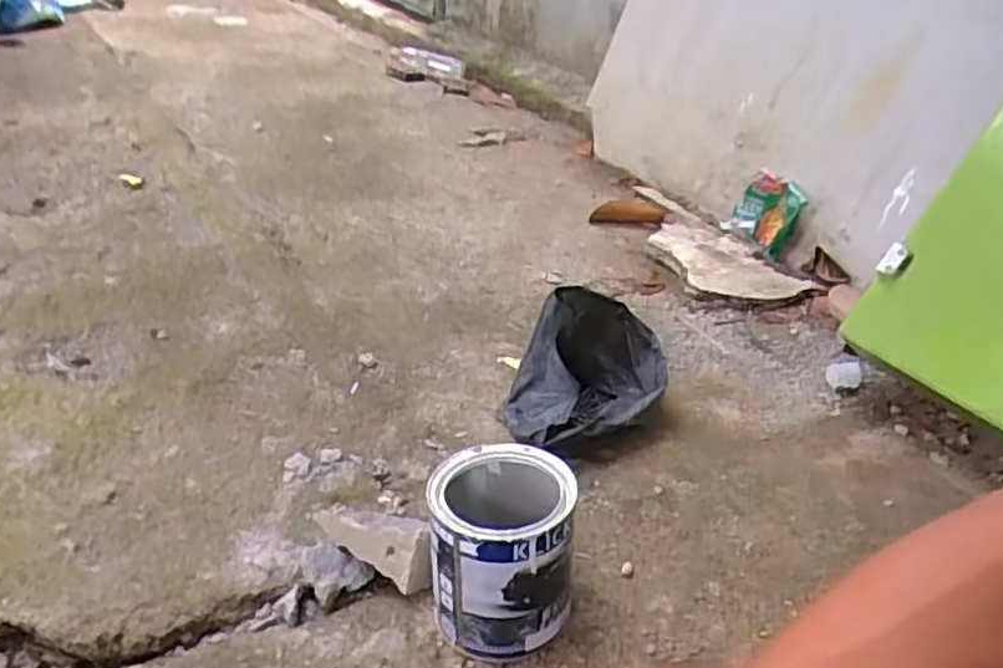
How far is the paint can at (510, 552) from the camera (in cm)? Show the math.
Edge pixels: (501, 443), (501, 661)
Real span ≈ 17.2 cm
Apparent span = 661 - 443 = 218 px
Focal length ≈ 790 px
Distance from the camera = focal length * real span / apparent span = 790 * 17.2 / 218 = 62.3 cm
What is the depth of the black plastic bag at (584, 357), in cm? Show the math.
Edge pixels: (609, 296), (546, 449)
Real span ≈ 17.7 cm
Apparent span = sqrt((609 - 546)^2 + (449 - 296)^2) = 165 px
Distance from the camera = focal length * real span / apparent span = 790 * 17.7 / 165 = 84.7 cm
